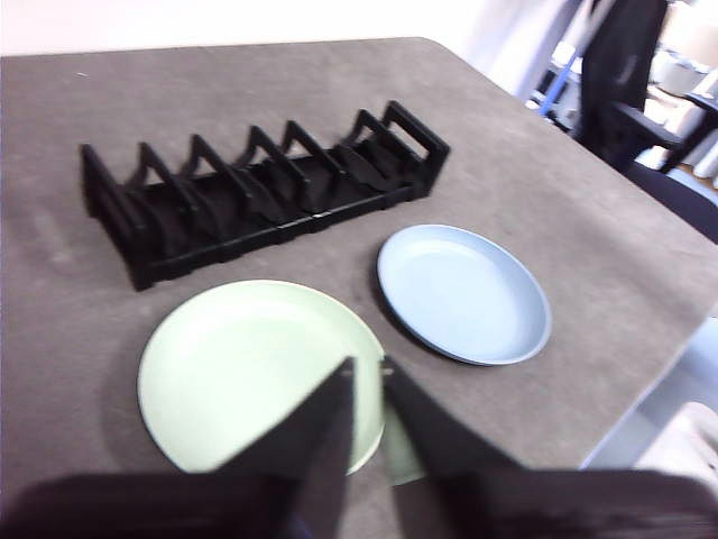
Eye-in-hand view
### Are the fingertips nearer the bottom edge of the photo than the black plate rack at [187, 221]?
Yes.

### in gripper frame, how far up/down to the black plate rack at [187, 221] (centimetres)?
4.9 cm down.

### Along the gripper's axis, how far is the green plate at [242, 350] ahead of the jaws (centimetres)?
About 29.1 cm.

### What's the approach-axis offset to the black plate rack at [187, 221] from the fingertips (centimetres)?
About 34.0 cm.

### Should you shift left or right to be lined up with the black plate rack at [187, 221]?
Left.

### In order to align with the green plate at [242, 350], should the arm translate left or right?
Left.

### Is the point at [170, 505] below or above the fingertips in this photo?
Below.

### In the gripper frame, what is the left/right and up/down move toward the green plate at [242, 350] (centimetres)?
11.1 cm left and 15.3 cm down.

